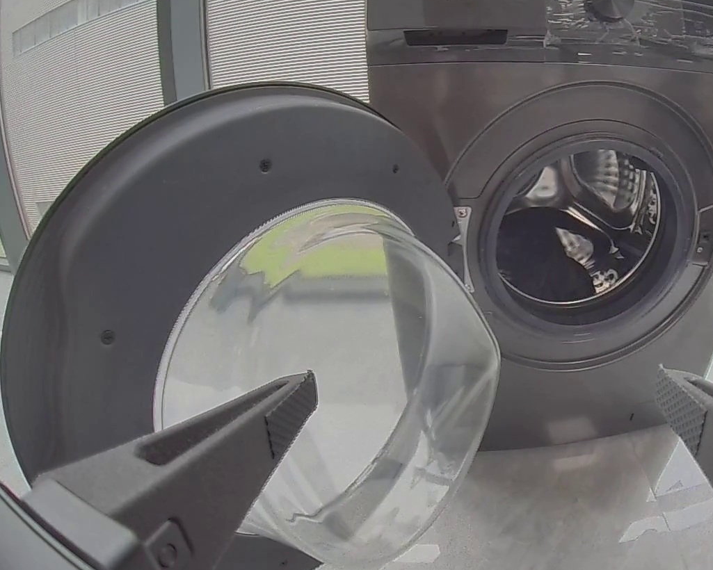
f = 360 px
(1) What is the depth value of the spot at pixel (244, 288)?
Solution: 22.6 centimeters from the camera.
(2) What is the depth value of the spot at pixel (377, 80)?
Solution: 38.2 centimeters from the camera.
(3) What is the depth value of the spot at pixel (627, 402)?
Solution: 55.8 centimeters from the camera.
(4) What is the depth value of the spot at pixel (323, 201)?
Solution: 25.8 centimeters from the camera.
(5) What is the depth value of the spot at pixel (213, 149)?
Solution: 19.3 centimeters from the camera.
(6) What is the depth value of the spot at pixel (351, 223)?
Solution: 27.7 centimeters from the camera.
